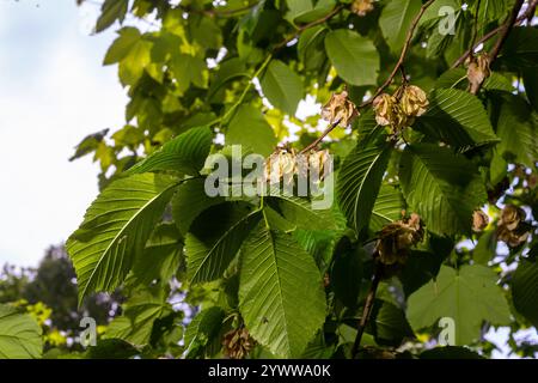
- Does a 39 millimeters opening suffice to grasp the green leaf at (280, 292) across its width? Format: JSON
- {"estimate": false}
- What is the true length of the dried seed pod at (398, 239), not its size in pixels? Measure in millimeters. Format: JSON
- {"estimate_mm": 49}
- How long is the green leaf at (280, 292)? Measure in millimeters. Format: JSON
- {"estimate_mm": 102}
